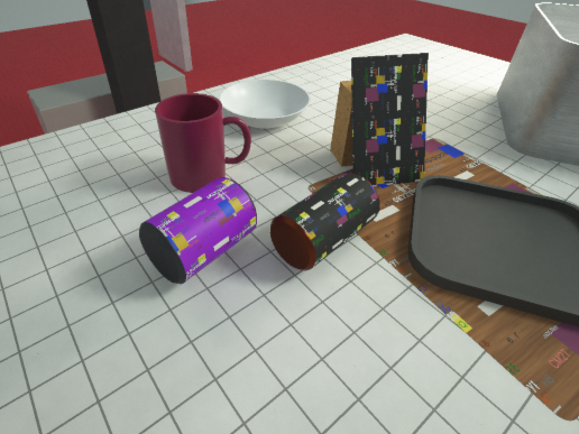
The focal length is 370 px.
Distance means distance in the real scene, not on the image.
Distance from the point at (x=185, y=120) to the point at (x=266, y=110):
216 millimeters
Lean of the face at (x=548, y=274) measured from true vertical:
90 degrees
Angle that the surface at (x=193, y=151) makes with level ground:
89 degrees
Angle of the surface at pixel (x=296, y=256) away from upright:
0 degrees
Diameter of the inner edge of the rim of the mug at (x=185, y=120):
75 millimeters
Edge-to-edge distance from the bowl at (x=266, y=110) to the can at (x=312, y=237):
180 millimeters
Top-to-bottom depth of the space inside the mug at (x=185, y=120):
106 millimeters
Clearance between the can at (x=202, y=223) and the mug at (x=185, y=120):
49 millimeters
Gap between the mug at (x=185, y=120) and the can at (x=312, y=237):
122 millimeters
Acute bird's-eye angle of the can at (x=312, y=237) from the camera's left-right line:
46 degrees
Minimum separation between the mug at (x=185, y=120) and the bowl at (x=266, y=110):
83 millimeters
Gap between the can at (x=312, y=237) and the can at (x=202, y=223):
17 millimeters
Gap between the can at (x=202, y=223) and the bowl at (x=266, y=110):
190 millimeters
